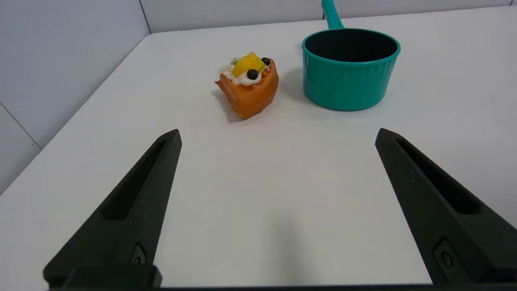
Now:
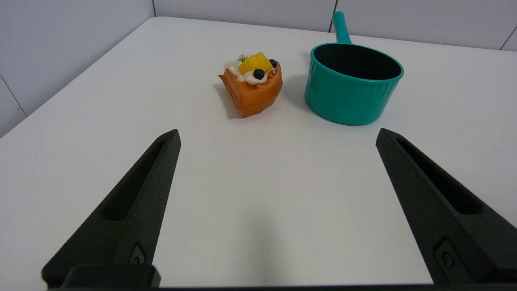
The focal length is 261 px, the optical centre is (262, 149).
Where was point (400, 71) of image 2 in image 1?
[397, 47]
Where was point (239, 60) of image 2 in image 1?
[232, 63]
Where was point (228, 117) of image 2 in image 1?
[229, 121]
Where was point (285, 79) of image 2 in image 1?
[281, 74]
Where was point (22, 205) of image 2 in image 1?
[45, 234]
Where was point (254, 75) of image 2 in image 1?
[248, 76]
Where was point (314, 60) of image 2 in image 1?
[305, 51]
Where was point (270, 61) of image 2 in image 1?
[263, 60]
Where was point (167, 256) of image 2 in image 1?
[181, 266]
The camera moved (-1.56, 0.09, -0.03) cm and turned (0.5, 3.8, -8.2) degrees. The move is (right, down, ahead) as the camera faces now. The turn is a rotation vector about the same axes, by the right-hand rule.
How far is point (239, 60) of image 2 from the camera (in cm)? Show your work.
In image 1: (232, 63)
Lens distortion: small
Corrected for the turn = (232, 63) rotated by (-0.5, -3.8, 8.2) degrees = (227, 60)
Parallax in x = 227 - 239 = -12 px
Pixels from centre = 227 - 262 = -35 px
Depth = (focal length * move right - pixels from centre * move ahead) / parallax = (261 * (-1.56) - (-35) * (-0.03)) / (-12) = (-407.16 - 1.05) / (-12) = -408.21 / (-12) = 34.0 cm
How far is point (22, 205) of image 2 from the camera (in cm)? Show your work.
In image 1: (45, 234)
Lens distortion: small
Corrected for the turn = (45, 234) rotated by (-0.5, -3.8, 8.2) degrees = (2, 207)
Parallax in x = 2 - 22 = -20 px
Pixels from centre = 2 - 262 = -260 px
Depth = (focal length * move right - pixels from centre * move ahead) / parallax = (261 * (-1.56) - (-260) * (-0.03)) / (-20) = (-407.16 - 7.8) / (-20) = -414.96 / (-20) = 20.7 cm
